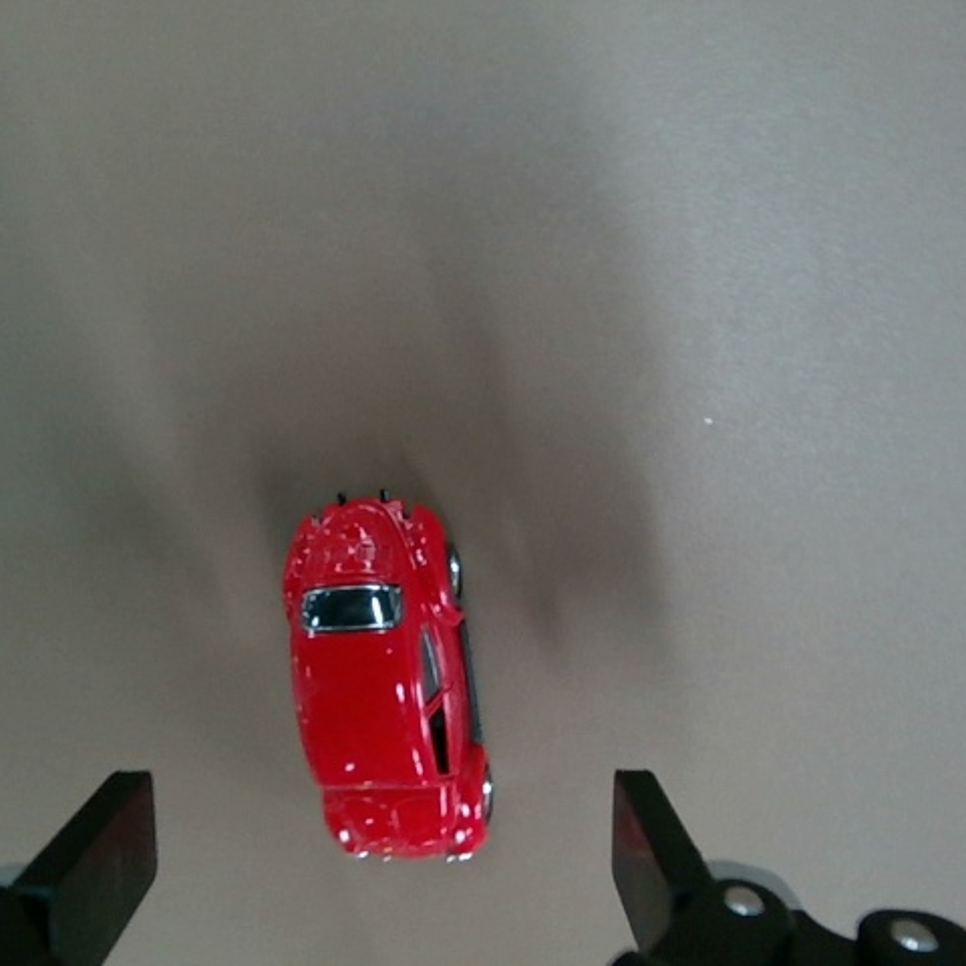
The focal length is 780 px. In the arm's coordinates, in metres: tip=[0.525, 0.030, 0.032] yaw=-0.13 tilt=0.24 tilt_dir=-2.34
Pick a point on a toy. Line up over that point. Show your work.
Toy: at (385, 703)
Spot straight below the gripper: (395, 758)
Gap right in the picture ≈ -0.002 m
Gap up in the picture ≈ 0.013 m
Picture right, in the arm's axes = (cos(yaw), sin(yaw)) = (cos(-0.13), sin(-0.13)) = (0.992, -0.130)
Picture up, in the arm's axes = (-sin(yaw), cos(yaw)) = (0.130, 0.992)
Move = gap right × picture right + gap up × picture up = -0.002 × (0.992, -0.130) + 0.013 × (0.130, 0.992) = (0.000, 0.013) m
New position = tip + move = (0.525, 0.030) + (0.000, 0.013) = (0.525, 0.043) m
Distance to move = √(0.000² + 0.013²) = 0.013 m
Lined up already (within 0.02 m)? 0.013 < 0.02, so yes
